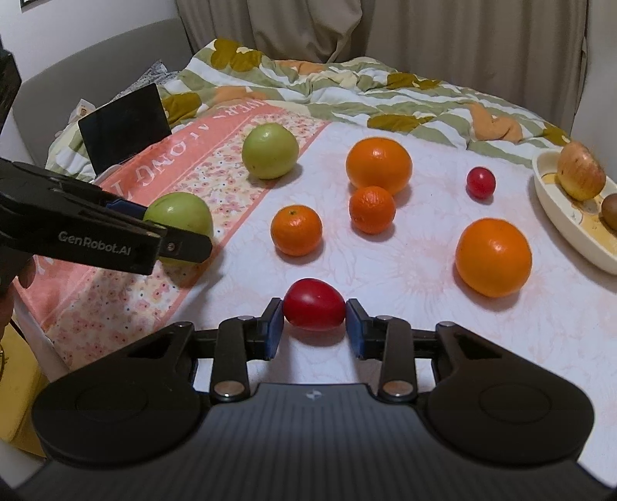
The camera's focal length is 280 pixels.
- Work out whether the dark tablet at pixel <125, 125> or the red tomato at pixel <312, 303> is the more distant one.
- The dark tablet.
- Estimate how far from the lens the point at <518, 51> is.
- About 34.2 inches.
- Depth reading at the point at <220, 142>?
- About 13.6 inches.
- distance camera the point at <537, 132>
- About 28.7 inches.
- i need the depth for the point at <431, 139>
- About 23.6 inches.
